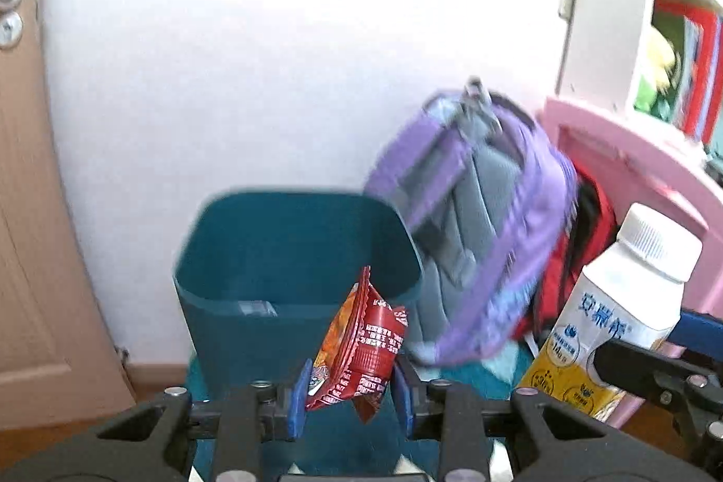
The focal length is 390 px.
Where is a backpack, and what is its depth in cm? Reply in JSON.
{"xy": [474, 177], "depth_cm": 48.9}
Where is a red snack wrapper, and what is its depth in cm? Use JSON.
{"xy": [361, 344], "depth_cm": 13.4}
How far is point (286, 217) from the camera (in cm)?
49.2
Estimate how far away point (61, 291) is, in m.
0.628
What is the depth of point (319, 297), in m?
0.562
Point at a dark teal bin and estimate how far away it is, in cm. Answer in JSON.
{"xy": [269, 264], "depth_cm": 52.3}
